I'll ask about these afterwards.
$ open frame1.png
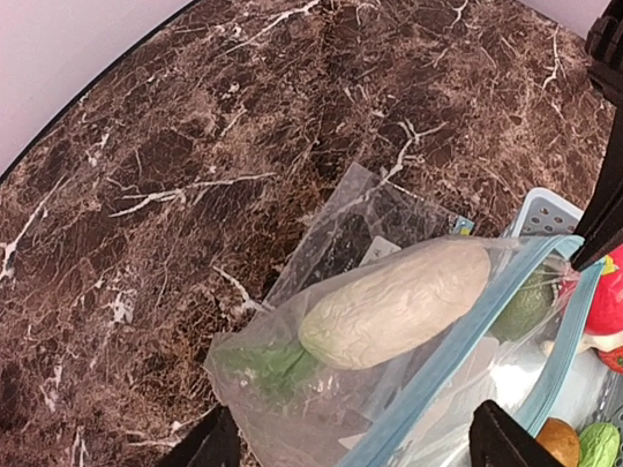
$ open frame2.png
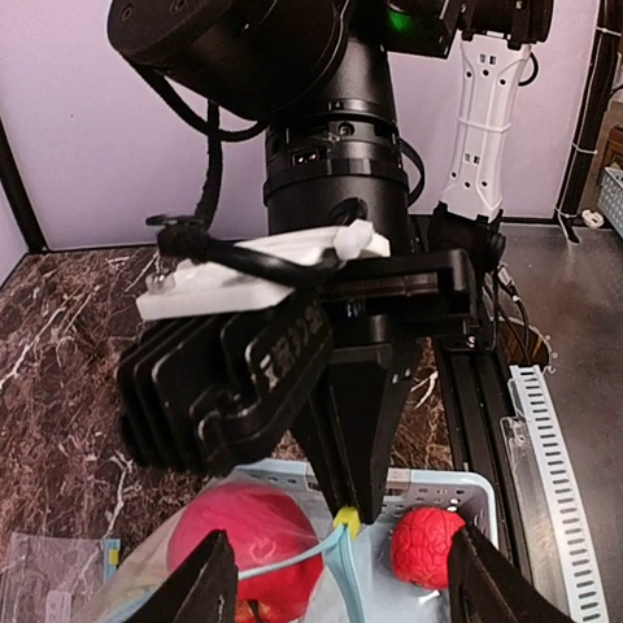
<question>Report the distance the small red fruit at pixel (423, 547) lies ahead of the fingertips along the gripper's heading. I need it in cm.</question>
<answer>About 13.7 centimeters, forward only.</answer>
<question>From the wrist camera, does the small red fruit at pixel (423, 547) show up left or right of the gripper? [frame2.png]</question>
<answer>I'm going with right.</answer>
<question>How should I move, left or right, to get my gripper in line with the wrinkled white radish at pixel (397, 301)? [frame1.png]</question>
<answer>The answer is right.</answer>
